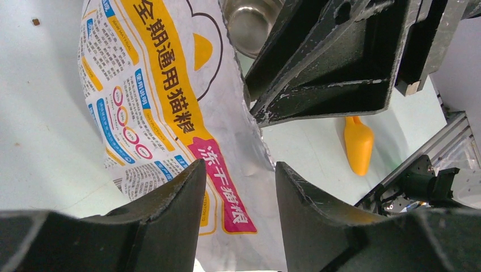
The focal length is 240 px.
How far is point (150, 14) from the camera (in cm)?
17.2
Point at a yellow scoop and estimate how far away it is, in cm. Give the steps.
Location: (358, 133)
Endpoints: (346, 145), (372, 145)
Apparent size = 372 - 346 = 26 px
Real size ≈ 5.4 cm
Distance from the camera = focal length * real size / apparent size = 240 * 5.4 / 26 = 49.8 cm
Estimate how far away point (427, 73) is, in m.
0.126
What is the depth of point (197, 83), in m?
0.163
